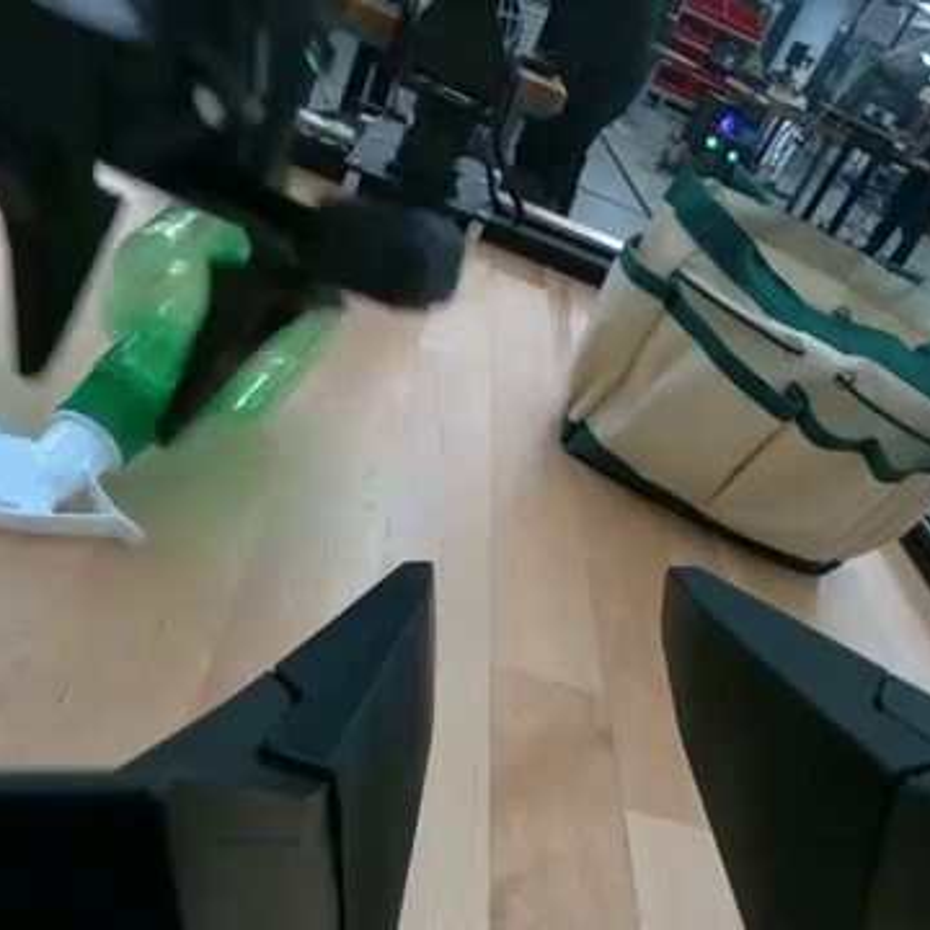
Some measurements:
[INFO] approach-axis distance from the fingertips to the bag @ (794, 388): 27.3 cm
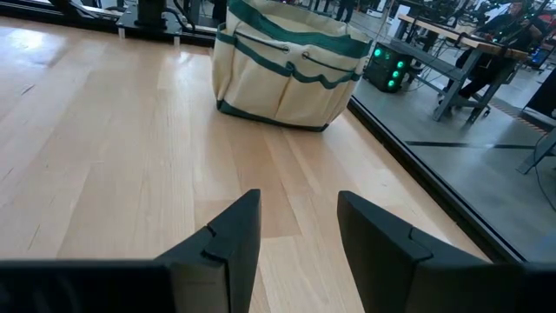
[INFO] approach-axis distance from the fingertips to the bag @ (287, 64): 25.4 cm
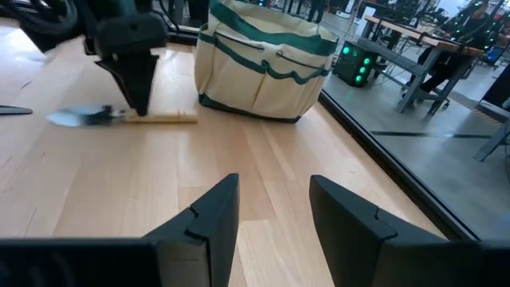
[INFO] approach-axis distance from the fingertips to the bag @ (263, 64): 25.6 cm
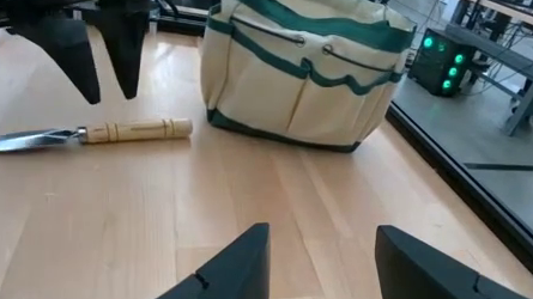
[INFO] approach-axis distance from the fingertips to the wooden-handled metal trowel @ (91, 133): 23.4 cm
